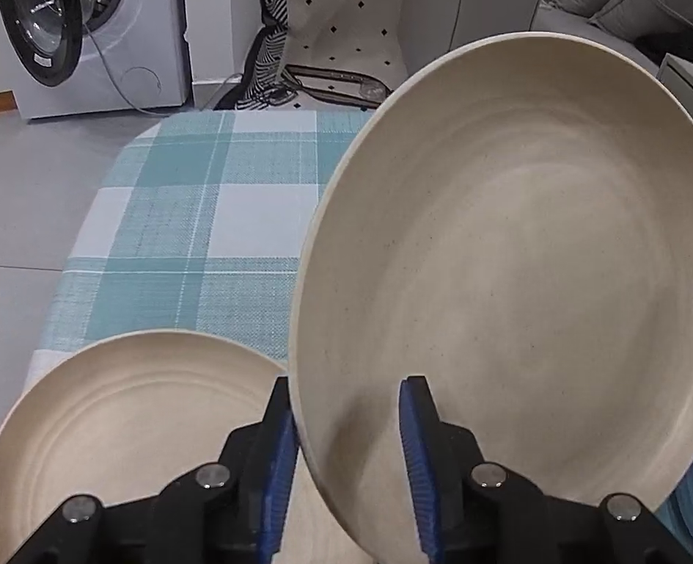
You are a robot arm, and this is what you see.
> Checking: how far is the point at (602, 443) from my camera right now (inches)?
It's 6.1 in away.
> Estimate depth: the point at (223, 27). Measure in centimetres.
103.2 cm or so.
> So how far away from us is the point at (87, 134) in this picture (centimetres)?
Roughly 112.3 cm.
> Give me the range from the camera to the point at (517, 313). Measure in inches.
I'd estimate 5.7 in.
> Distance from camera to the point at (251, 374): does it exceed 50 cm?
No
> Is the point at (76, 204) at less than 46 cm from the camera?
No
